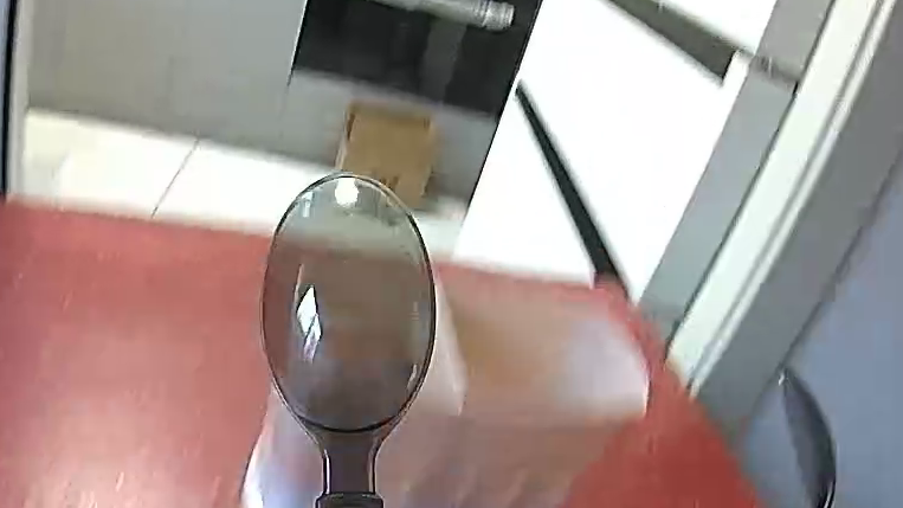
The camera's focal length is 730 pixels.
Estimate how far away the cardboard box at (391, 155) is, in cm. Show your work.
Real span ≈ 23.6 cm
Endpoints: (340, 143), (432, 165)
Span in the image = √((432 - 340)² + (165 - 143)²) = 95 px
Distance = focal length × real span / span in the image = 730 × 23.6 / 95 = 181.3 cm
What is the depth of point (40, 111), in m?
1.887
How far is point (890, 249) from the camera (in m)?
0.441
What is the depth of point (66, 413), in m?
0.333
